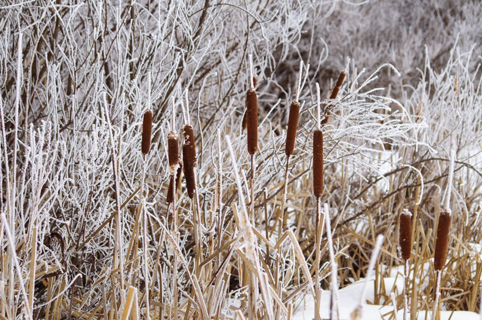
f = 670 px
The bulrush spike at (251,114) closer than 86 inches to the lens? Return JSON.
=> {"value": true}
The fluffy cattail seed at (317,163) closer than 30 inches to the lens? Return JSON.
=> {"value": false}
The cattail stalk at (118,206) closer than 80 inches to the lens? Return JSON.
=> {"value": true}
